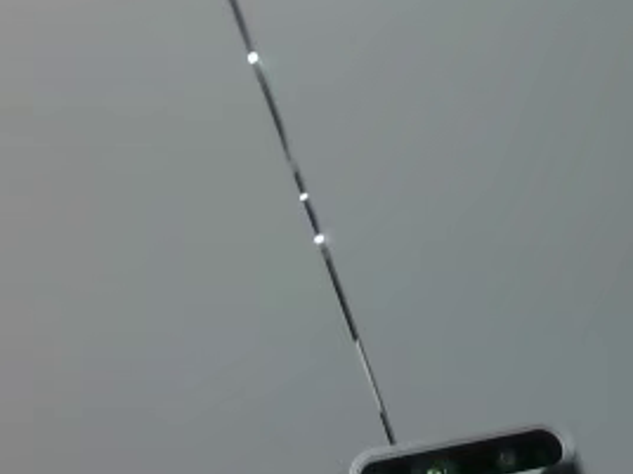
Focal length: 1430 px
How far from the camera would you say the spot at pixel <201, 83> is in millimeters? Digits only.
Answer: 983
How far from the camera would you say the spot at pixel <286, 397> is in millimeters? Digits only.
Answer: 940
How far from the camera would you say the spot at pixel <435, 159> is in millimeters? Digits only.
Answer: 978
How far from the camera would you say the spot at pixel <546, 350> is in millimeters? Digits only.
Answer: 950
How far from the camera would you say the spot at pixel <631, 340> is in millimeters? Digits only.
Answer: 952
